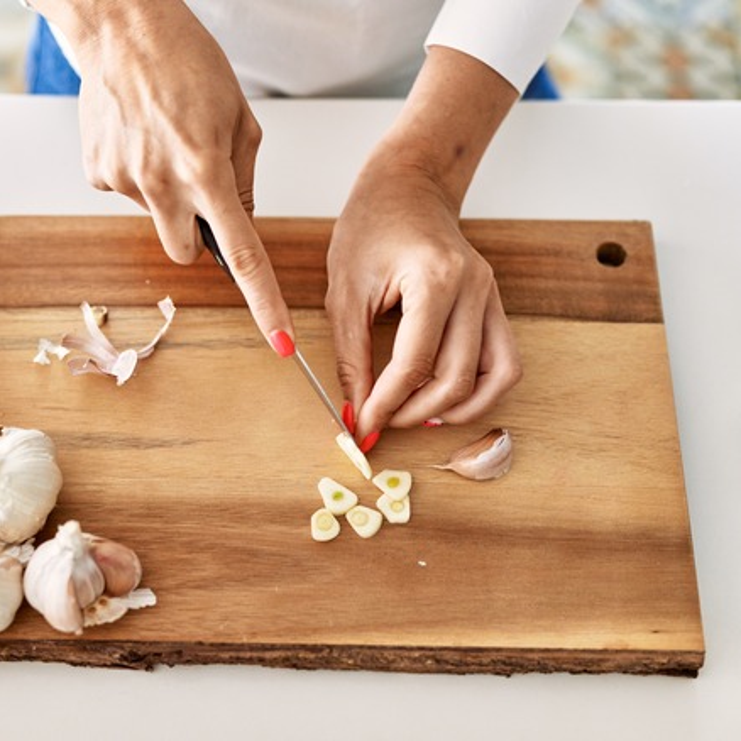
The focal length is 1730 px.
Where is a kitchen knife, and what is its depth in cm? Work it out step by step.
Location: (296, 351)
Endpoints: (195, 217), (354, 439)
Size in pixels = √((354 - 195)² + (439 - 217)²) = 273 px
Actual size ≈ 16.1 cm
Distance from the camera = focal length · actual size / size in pixels = 1730 · 16.1 / 273 = 102.0 cm
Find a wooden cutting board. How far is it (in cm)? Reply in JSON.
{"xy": [271, 447], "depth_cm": 98.9}
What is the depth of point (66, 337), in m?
1.026
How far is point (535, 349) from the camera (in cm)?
102.5
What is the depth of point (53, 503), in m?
0.968
